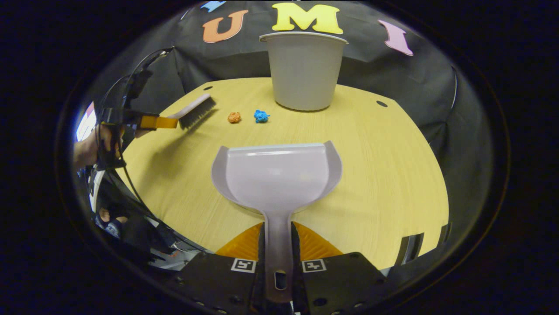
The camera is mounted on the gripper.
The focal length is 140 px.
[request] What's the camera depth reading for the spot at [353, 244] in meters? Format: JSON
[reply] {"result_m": 0.143}
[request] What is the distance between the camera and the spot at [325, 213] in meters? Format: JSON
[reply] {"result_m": 0.180}
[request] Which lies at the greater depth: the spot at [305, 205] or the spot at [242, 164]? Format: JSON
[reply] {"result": "spot at [242, 164]"}
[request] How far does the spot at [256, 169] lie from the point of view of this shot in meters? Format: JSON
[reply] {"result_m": 0.218}
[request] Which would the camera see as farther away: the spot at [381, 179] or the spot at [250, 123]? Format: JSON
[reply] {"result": "spot at [250, 123]"}
